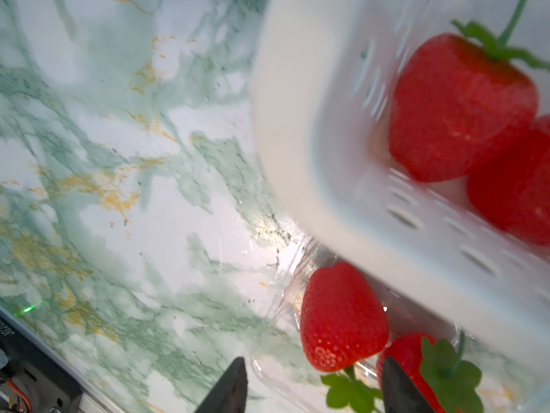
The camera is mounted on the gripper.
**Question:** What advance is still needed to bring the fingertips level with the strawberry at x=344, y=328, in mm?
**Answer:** 17 millimetres

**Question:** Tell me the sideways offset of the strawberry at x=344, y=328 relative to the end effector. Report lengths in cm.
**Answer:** 1.7 centimetres right

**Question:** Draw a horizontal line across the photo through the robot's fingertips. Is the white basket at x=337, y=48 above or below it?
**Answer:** above

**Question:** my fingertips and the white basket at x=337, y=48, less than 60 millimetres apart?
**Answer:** nope

